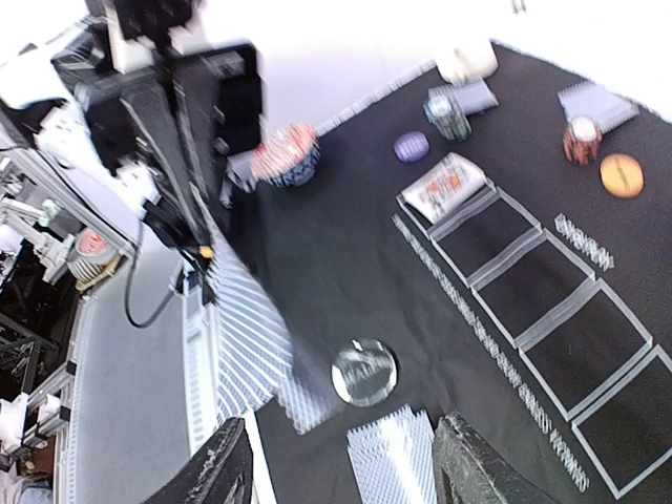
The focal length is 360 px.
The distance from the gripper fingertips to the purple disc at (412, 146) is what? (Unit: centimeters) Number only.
43
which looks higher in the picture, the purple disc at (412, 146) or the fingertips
the purple disc at (412, 146)
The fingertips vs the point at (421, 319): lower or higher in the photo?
lower
